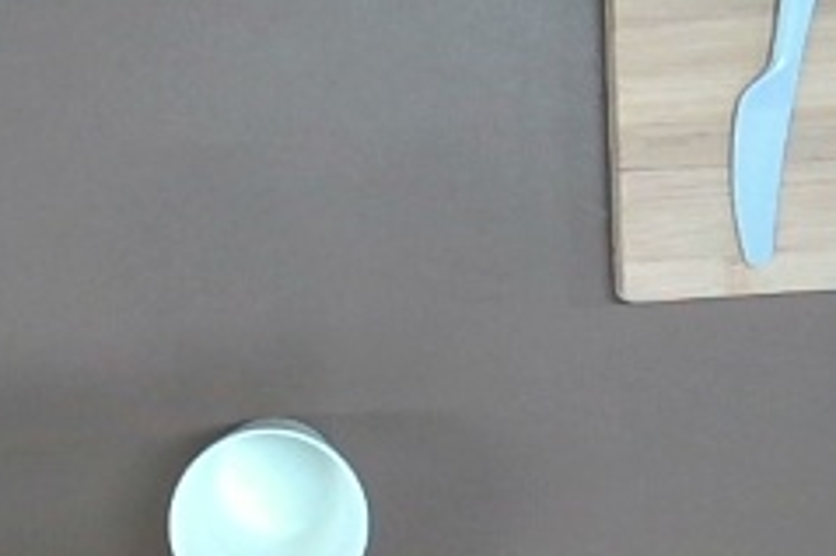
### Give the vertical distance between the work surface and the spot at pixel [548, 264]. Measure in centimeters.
0.0 centimetres.

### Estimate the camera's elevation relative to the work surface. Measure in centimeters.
58.8 centimetres.

